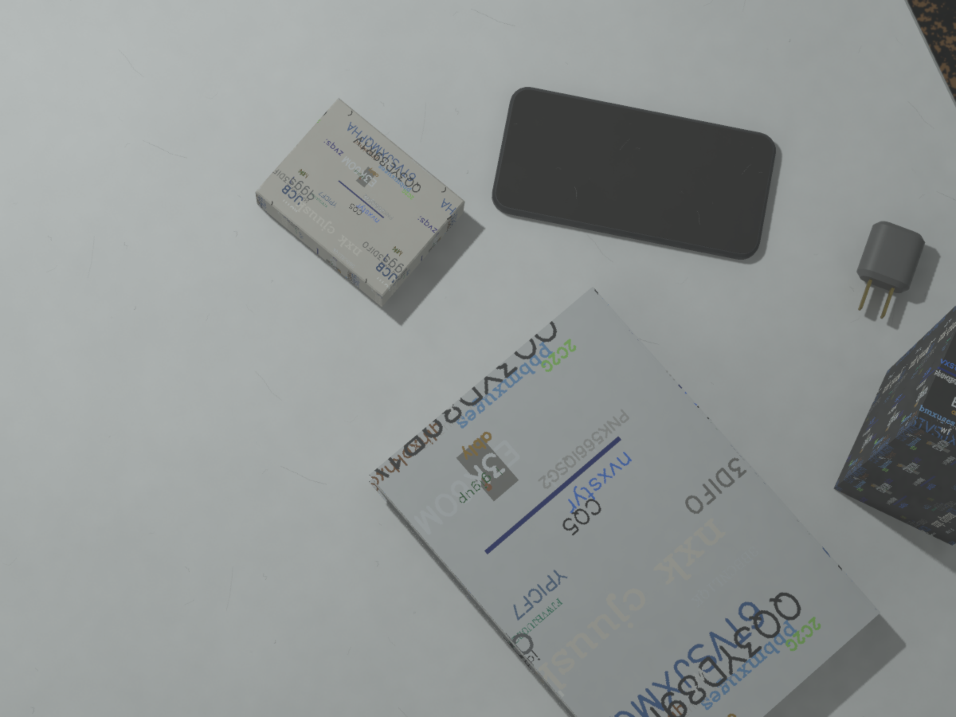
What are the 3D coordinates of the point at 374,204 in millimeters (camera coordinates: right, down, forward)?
(-55, -82, 1423)

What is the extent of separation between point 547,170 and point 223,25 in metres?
0.20

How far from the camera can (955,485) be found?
1.30 meters

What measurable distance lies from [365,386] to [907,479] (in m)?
0.29

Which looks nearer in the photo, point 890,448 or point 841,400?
point 890,448

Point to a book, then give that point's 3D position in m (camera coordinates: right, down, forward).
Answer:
(620, 533), at (0.074, 0.091, 1.399)

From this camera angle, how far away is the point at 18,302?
143.2cm

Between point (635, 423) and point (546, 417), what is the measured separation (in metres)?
0.05

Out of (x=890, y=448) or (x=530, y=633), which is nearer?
(x=890, y=448)

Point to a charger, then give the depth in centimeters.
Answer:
[890,260], 144.0 centimeters

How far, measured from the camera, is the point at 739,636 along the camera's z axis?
1391 millimetres

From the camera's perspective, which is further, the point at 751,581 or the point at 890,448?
the point at 751,581

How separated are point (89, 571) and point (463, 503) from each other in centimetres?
19.9

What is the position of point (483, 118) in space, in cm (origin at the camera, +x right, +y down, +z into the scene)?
(0.3, -13.1, 146.3)

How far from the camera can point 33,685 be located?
54.88 inches

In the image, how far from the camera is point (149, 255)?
4.725 ft

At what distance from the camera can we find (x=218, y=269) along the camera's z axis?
1.44 metres

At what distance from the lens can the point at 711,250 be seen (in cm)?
144.8

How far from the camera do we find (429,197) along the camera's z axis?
4.676 ft
